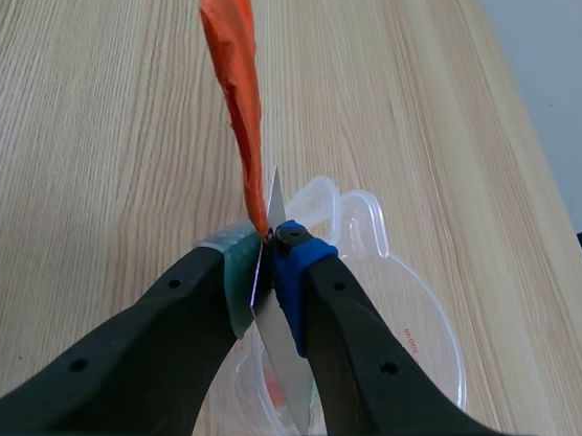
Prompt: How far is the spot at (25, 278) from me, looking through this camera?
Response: 18.7 cm

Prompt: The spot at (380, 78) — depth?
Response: 39.4 cm

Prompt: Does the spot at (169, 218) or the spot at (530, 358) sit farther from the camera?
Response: The spot at (530, 358)

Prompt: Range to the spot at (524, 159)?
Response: 47.0 cm

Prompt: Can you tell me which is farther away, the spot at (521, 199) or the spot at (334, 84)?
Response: The spot at (521, 199)

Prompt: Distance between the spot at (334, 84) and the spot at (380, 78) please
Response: 6.4 cm

